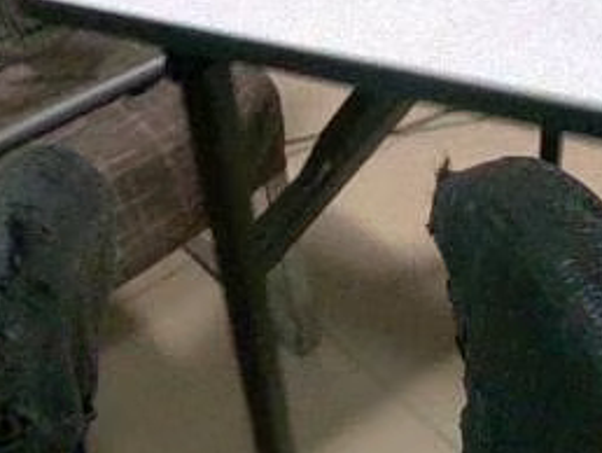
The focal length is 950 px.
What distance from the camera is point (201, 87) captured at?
53.2cm

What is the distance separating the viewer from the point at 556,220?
83 mm

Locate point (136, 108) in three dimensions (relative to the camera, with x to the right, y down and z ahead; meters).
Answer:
(-0.155, -0.109, 0.864)

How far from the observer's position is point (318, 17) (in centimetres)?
40.7

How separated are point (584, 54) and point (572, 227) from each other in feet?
0.946

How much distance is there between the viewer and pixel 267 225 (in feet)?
2.210

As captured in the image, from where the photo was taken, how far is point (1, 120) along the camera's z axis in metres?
0.885

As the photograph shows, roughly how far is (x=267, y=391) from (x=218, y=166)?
218 mm

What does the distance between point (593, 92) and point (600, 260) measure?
272 millimetres

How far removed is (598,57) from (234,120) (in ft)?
0.860

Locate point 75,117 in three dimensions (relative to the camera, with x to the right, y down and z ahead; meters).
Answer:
(-0.214, -0.102, 0.872)

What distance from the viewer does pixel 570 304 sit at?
2.93 inches

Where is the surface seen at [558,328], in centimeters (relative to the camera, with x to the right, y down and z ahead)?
(1.9, 0.7, 7.4)

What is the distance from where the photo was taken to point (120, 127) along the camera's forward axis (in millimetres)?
847

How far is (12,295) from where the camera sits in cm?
7.4

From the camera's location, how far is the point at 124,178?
32.82 inches
